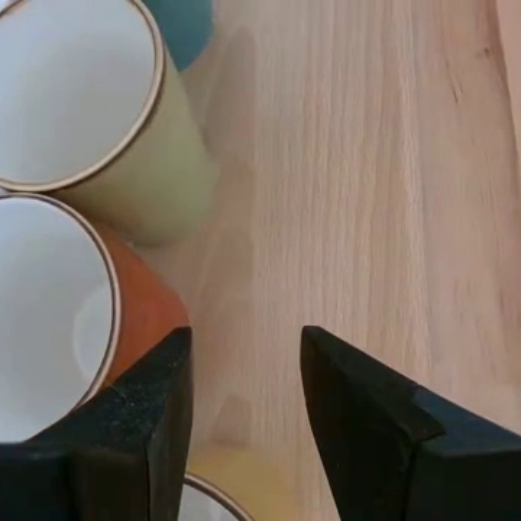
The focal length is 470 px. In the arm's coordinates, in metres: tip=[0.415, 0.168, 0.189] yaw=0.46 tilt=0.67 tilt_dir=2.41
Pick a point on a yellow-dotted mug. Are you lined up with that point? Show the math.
Yellow-dotted mug: at (74, 129)
Going straight down, the gripper lands at: (314, 371)
Gap right in the image: about -0.077 m
Gap up in the image: about 0.088 m
Image right, in the arm's axes = (cos(yaw), sin(yaw)) = (cos(0.46), sin(0.46)) = (0.896, 0.444)
Image up, in the arm's axes = (-sin(yaw), cos(yaw)) = (-0.444, 0.896)
Move = gap right * image right + gap up * image up = -0.077 * (0.896, 0.444) + 0.088 * (-0.444, 0.896) = (-0.108, 0.045) m
Target = tip + move = (0.415, 0.168) + (-0.108, 0.045) = (0.307, 0.213) m
Distance to move = sqrt((-0.108)^2 + 0.045^2) = 0.117 m
Lined up (within 0.02 m)? 0.117 >= 0.02, so no
